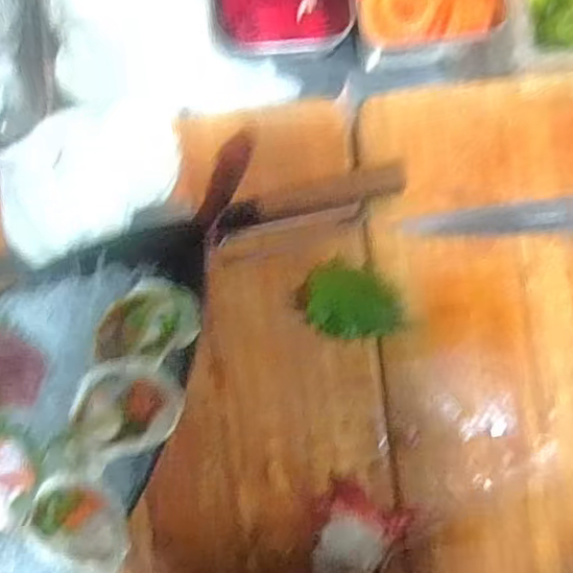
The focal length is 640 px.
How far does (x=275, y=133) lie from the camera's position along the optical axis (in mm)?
472

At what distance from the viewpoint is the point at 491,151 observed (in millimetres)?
484

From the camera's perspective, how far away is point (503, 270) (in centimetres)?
47.3

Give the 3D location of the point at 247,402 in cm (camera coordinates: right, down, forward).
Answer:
(-2.8, 8.3, 45.0)

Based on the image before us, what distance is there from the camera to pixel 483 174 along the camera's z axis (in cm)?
48.1

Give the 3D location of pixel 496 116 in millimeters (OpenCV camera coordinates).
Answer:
(148, -120, 488)

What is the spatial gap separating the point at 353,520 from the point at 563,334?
0.197 m

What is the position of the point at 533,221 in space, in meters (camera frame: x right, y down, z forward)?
(0.173, -0.044, 0.479)

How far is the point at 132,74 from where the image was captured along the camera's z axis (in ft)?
1.637

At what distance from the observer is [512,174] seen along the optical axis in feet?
1.581

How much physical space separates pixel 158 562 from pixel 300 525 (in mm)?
104

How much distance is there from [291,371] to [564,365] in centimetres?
19.1

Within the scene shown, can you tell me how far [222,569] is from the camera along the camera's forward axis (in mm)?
437

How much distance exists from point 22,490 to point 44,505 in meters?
0.016

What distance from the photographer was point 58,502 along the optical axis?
0.355 metres

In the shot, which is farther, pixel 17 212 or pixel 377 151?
pixel 377 151

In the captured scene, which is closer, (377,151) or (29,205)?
(29,205)

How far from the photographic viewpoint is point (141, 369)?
366 millimetres

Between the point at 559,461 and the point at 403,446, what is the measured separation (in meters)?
0.109

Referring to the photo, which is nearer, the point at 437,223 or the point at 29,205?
the point at 29,205

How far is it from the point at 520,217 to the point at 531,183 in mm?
26
